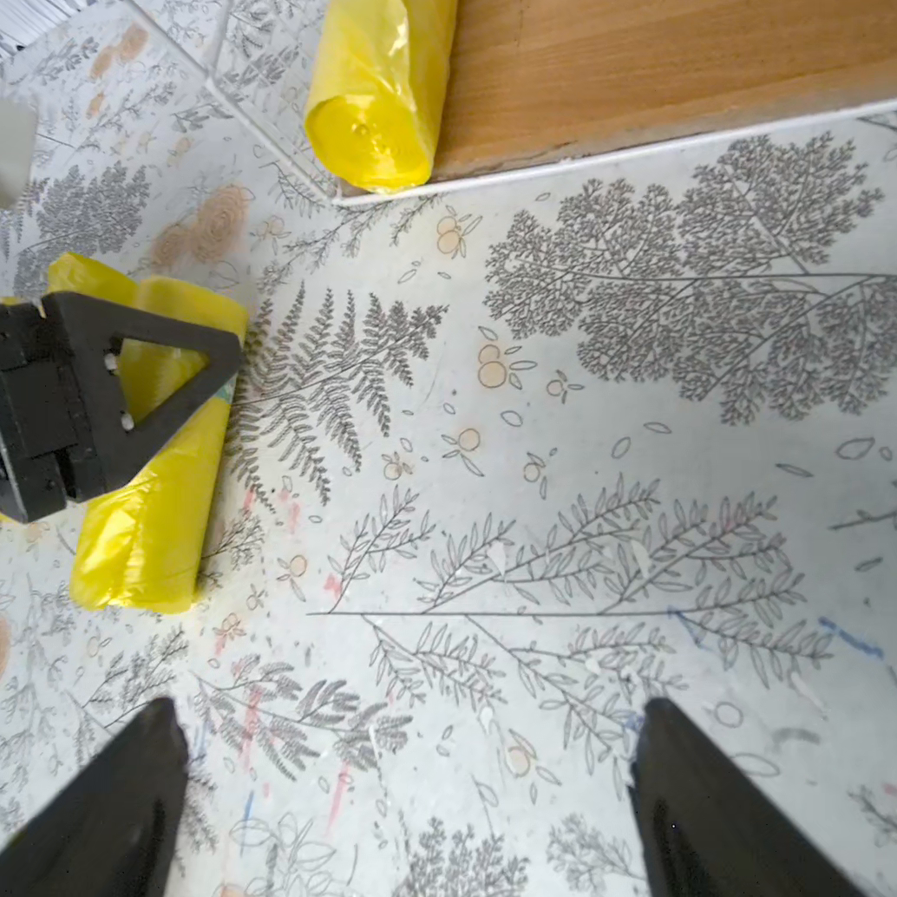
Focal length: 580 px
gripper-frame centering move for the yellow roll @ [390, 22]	left by 0.8cm / up by 10.6cm
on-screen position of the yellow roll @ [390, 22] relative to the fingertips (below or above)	above
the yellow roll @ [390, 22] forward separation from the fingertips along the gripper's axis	17.5cm
